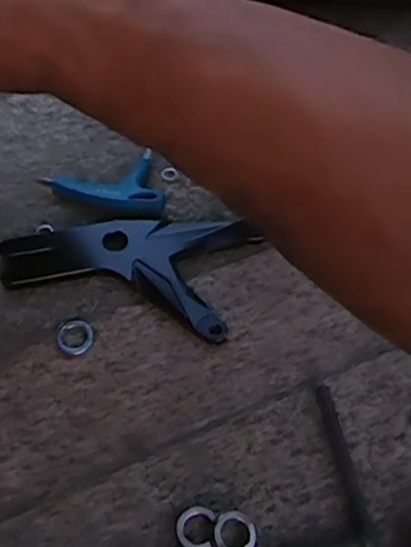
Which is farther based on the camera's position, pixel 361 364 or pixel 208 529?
pixel 361 364

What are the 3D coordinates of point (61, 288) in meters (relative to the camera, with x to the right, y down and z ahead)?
(-0.095, 0.010, 0.409)

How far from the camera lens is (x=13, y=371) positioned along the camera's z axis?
1.239 feet

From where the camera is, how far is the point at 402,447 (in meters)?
0.36

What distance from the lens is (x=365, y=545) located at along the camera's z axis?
0.32m

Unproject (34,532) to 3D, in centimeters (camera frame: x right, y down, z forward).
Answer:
(-9.2, 14.0, 32.4)

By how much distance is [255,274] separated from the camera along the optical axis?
422 mm

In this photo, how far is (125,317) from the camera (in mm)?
403

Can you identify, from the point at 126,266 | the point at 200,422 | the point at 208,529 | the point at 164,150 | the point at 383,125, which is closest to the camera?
the point at 383,125

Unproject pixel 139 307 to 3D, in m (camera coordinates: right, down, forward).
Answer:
(-0.043, 0.022, 0.406)

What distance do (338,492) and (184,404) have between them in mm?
101

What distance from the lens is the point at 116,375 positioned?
379 mm

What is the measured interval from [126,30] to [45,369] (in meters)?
0.23

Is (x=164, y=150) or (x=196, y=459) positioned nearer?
(x=164, y=150)

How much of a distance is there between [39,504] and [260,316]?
17.7 cm

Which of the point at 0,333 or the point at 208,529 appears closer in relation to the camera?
the point at 208,529

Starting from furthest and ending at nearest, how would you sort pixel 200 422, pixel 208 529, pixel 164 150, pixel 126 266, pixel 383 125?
1. pixel 126 266
2. pixel 200 422
3. pixel 208 529
4. pixel 164 150
5. pixel 383 125

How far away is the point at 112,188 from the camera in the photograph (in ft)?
1.47

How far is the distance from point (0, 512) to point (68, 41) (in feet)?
0.82

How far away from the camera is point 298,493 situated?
0.34 meters

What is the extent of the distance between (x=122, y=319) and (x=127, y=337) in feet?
0.04

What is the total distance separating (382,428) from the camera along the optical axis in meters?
0.36

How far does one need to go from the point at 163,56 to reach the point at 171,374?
8.61 inches
